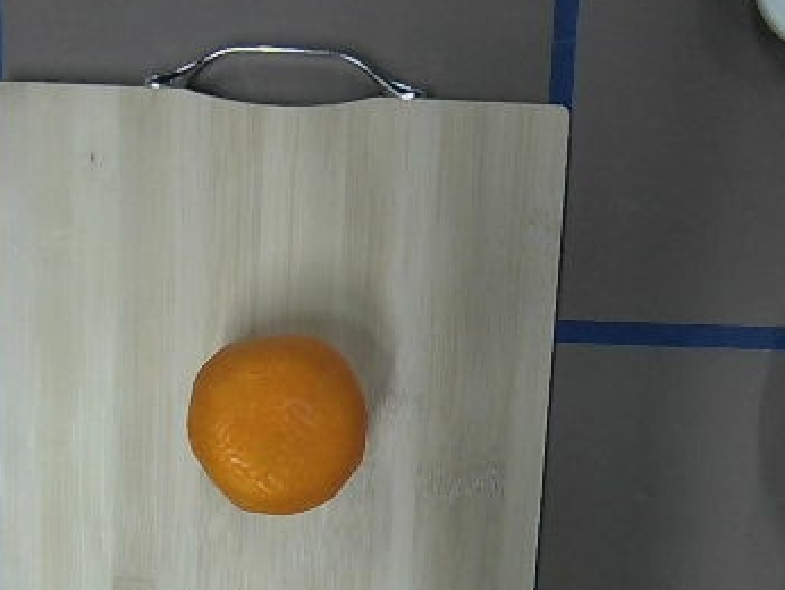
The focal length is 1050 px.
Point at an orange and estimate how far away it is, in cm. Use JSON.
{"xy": [273, 423], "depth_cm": 38.9}
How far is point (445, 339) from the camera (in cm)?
45.1
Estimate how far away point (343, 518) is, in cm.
46.6
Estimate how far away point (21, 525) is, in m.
0.470
